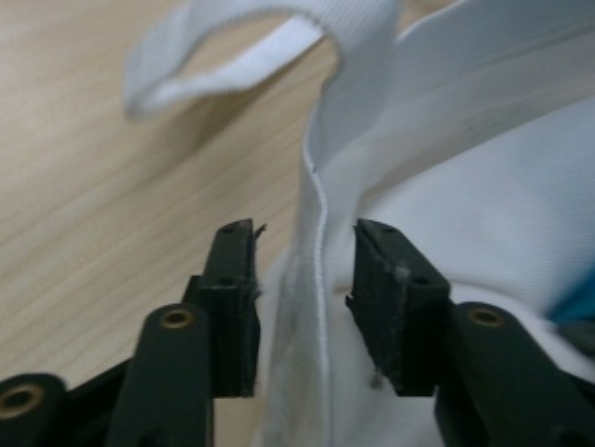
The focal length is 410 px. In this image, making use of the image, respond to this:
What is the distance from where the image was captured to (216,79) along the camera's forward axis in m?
0.209

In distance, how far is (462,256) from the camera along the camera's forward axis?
0.163m

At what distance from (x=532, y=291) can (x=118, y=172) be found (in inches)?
6.91

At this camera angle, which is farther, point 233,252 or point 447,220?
point 447,220

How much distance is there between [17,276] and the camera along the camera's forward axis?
0.487 feet

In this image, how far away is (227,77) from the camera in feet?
0.691

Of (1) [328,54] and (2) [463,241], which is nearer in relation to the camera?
(2) [463,241]

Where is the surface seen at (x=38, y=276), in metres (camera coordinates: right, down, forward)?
(-0.100, 0.021, 0.149)

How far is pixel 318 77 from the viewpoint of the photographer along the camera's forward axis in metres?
0.219

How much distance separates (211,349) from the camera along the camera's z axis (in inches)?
2.57

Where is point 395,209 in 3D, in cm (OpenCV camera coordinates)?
(4.1, -0.6, 17.5)

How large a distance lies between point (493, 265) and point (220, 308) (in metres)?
0.121

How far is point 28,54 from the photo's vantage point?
0.670 ft

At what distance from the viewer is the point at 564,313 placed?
153mm

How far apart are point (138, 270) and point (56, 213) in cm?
4.5

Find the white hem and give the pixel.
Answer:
(317, 280)

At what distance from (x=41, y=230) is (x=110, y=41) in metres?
0.117

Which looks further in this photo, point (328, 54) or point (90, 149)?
point (328, 54)
